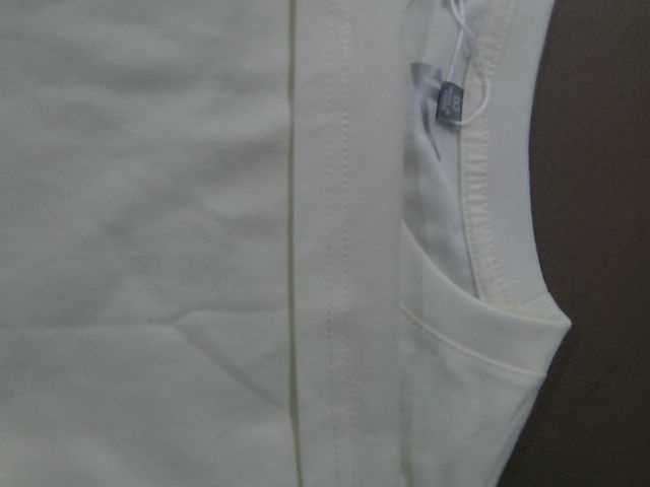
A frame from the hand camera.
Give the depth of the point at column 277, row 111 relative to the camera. 17.4 cm
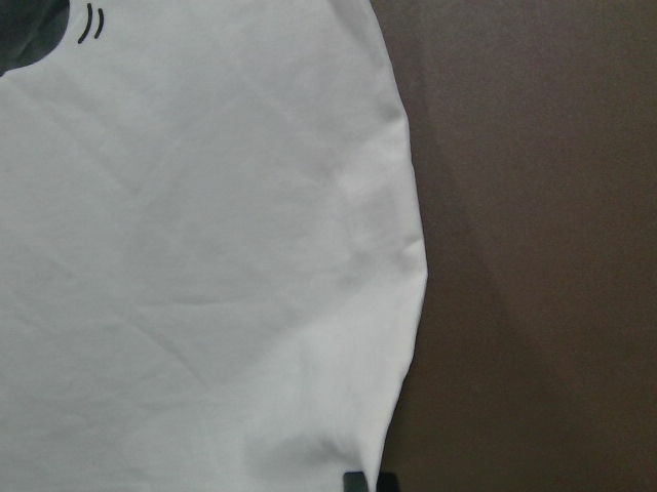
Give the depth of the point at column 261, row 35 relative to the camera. 23.6 cm
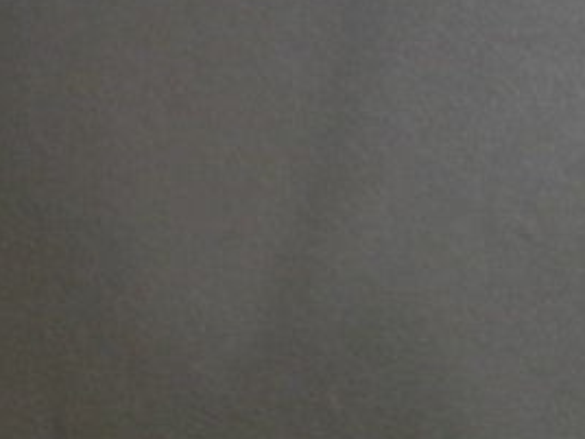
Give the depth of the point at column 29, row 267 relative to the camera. 15.1 cm
